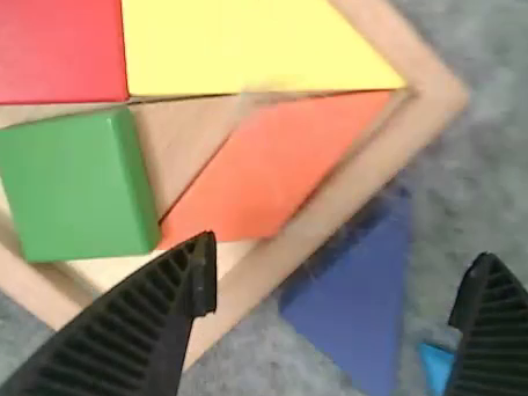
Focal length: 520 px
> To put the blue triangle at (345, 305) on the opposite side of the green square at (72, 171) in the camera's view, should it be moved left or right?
Left
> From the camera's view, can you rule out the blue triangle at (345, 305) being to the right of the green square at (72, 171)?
No
